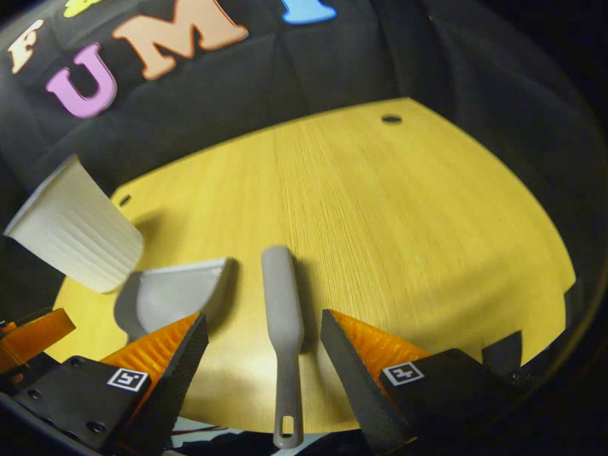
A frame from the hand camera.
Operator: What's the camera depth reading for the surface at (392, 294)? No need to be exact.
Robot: 21 centimetres.
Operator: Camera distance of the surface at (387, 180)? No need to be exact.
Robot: Roughly 33 centimetres.
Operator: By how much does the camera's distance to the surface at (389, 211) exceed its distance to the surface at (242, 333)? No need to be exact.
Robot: My estimate is 7 centimetres.
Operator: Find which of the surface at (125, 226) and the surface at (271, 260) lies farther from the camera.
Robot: It's the surface at (125, 226).
